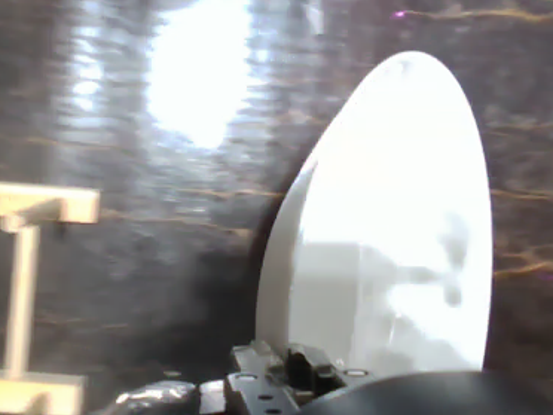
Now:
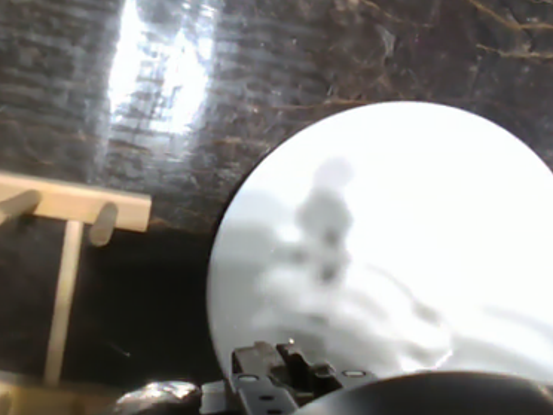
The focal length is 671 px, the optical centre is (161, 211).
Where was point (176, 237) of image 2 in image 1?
[127, 225]
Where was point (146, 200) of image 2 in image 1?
[94, 193]
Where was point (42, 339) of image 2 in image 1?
[12, 338]
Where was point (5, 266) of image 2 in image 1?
out of view
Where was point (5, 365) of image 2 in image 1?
out of view
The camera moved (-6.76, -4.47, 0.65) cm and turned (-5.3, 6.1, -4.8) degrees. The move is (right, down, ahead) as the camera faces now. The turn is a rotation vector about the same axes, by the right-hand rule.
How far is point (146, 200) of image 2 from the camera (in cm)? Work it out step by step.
Match in image 1: (94, 193)
Lens distortion: small
Without the rotation = (94, 193) rotated by (5.3, -6.1, 4.8) degrees = (25, 121)
Disparity in x = 25 - 146 = -121 px
Pixels from centre = 25 - 161 = -136 px
Depth = (focal length * move right - pixels from centre * move ahead) / disparity = (671 * (-6.76) - (-136) * 0.65) / (-121) = (-4535.96 - (-88.4)) / (-121) = -4447.56 / (-121) = 36.8 cm
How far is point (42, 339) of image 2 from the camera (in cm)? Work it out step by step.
Match in image 1: (12, 338)
Lens distortion: small
Without the rotation = (12, 338) rotated by (5.3, -6.1, 4.8) degrees = (-70, 261)
Disparity in x = -70 - 42 = -112 px
Pixels from centre = -70 - 161 = -231 px
Depth = (focal length * move right - pixels from centre * move ahead) / disparity = (671 * (-6.76) - (-231) * 0.65) / (-112) = (-4535.96 - (-150.15)) / (-112) = -4385.81 / (-112) = 39.2 cm
